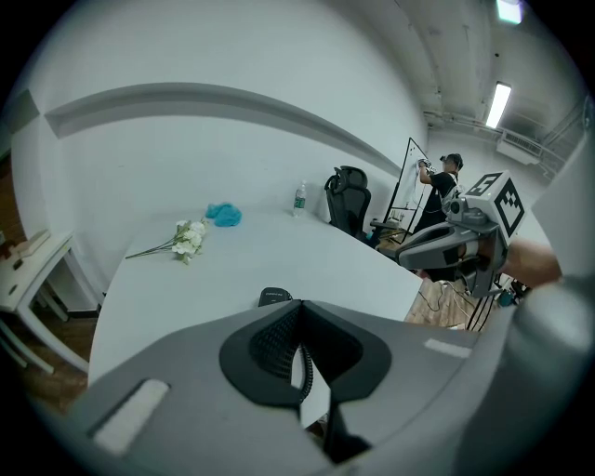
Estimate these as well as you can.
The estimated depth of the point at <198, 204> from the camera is 78 centimetres.
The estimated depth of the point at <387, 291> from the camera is 39 centimetres.
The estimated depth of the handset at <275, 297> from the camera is 27 centimetres.
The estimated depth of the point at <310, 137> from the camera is 105 centimetres.
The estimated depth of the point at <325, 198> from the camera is 145 centimetres.
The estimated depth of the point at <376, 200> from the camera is 216 centimetres.
